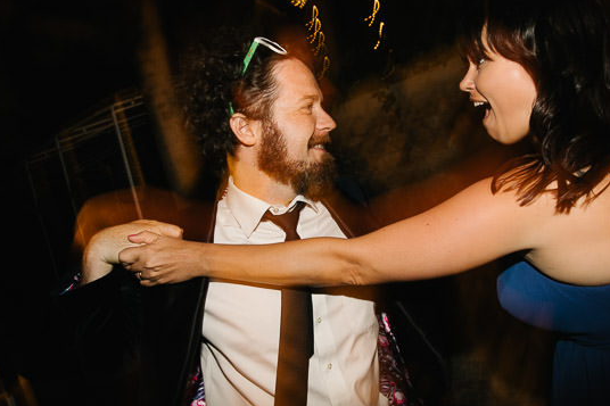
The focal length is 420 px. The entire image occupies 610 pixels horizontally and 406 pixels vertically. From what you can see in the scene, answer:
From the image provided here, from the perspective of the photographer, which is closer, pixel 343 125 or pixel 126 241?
pixel 126 241

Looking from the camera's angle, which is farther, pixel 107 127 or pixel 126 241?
pixel 107 127

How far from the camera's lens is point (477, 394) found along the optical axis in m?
3.87

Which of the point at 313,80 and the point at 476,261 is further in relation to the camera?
the point at 313,80

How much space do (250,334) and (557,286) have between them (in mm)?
1119

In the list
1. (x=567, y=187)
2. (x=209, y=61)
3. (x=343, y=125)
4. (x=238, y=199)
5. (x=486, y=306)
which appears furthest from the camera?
(x=343, y=125)

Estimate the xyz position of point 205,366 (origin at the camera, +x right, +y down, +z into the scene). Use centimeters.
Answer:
(-41, 67, 168)

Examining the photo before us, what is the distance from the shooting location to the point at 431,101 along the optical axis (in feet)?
14.0

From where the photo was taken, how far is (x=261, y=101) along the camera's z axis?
1961 mm

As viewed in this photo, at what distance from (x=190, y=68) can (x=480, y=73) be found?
149 centimetres

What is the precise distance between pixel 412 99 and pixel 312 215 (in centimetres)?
288

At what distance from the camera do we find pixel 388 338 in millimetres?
1919

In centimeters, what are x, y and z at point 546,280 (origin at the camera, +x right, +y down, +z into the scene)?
(83, 27, 140)

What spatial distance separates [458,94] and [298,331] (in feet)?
10.8

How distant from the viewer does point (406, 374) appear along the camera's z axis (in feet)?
6.15

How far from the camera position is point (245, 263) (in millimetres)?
1551

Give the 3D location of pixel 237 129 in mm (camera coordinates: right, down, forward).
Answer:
(-316, -338, 1981)

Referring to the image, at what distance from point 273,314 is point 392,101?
11.1 feet

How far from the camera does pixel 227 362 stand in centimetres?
162

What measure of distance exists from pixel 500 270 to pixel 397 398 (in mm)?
2195

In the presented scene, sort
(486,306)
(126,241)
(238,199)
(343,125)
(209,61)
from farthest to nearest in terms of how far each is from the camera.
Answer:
(343,125) → (486,306) → (209,61) → (238,199) → (126,241)

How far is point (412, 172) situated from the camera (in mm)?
4307

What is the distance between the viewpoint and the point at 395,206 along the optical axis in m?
4.35
